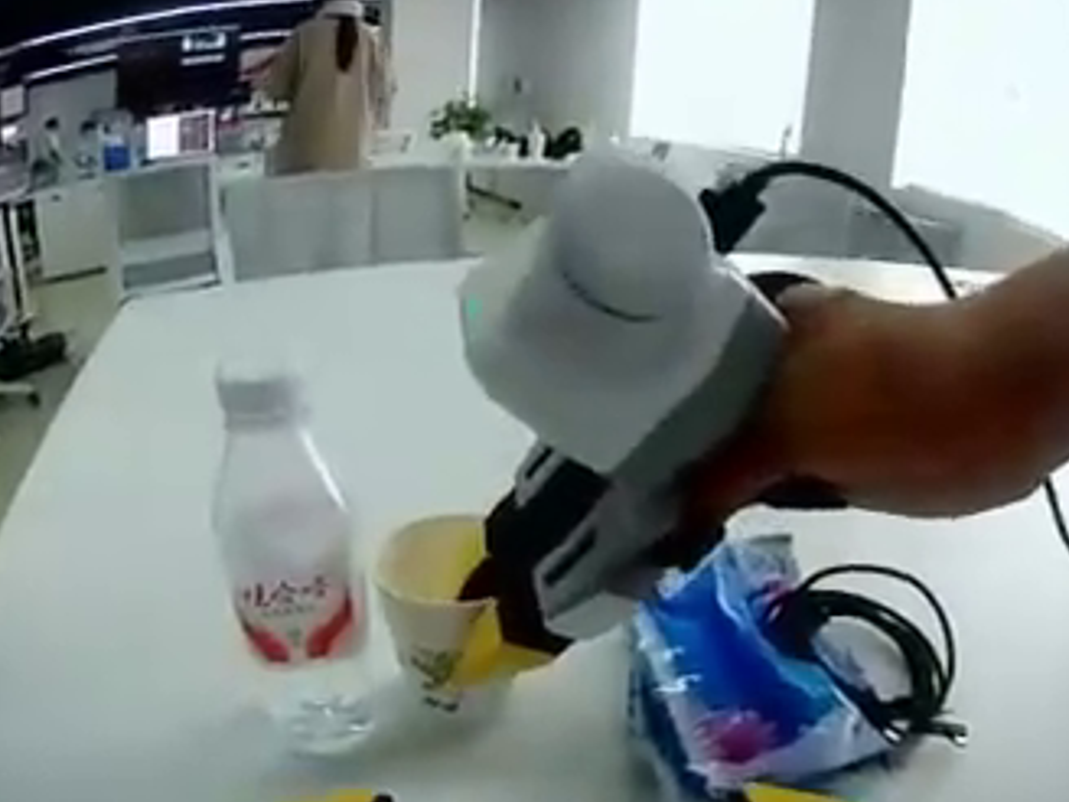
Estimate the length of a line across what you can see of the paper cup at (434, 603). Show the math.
Physical size ≈ 9.1 cm
Edge pixels: (423, 518), (450, 712)
Size in the image = √((450 − 423)² + (712 − 518)²) = 196 px
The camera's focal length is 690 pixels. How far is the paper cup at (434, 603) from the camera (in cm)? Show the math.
Distance = focal length × physical size / size in the image = 690 × 9.1 / 196 = 32.0 cm
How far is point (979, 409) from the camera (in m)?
0.149
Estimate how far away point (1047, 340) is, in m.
0.137
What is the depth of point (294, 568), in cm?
23.0
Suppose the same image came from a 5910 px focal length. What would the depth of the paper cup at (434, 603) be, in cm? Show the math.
Distance = focal length × physical size / size in the image = 5910 × 9.1 / 196 = 274.4 cm
